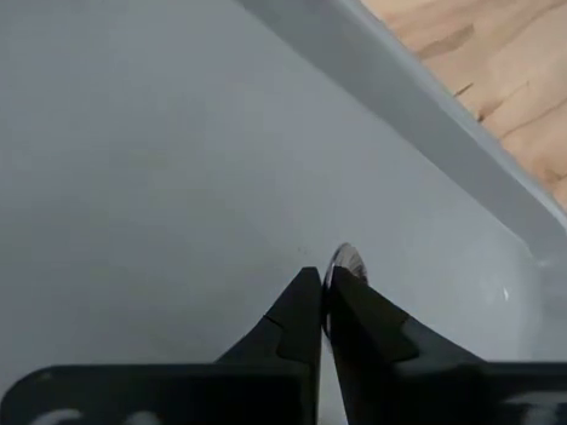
camera-to-point (263, 96) distance	15.0 cm.
nearer to lens (point (135, 107) / point (429, 74))	Point (135, 107).
point (159, 183) depth (from camera)	12.9 cm.
